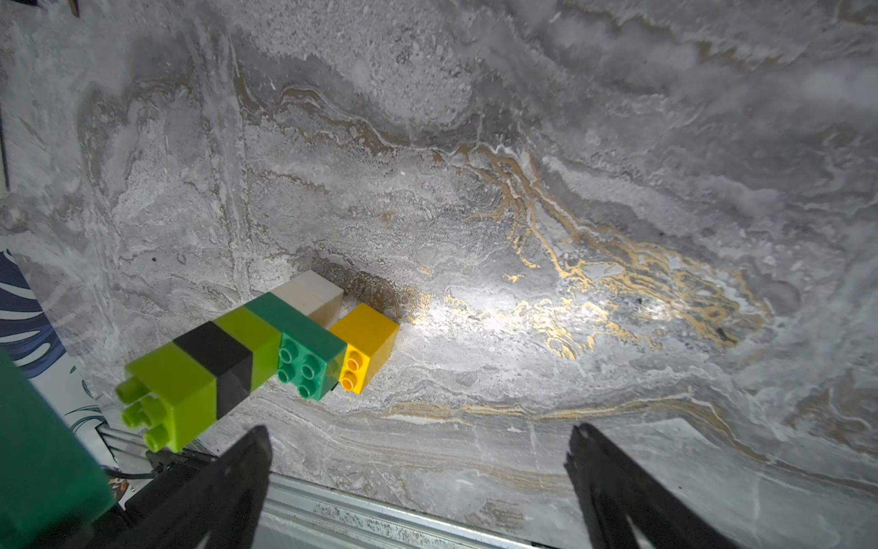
[request] How far ahead along the tool axis is the yellow brick near x=367, y=330 from the TCP in millimetres? Format: JSON
[reply] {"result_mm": 98}
[request] Am I, at my fingertips, closer than 230 mm to the black lego brick near x=217, y=351? Format: JSON
[reply] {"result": true}
[request] is the yellow brick near x=367, y=330 left of the jaws
Format: JSON
[reply] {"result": true}
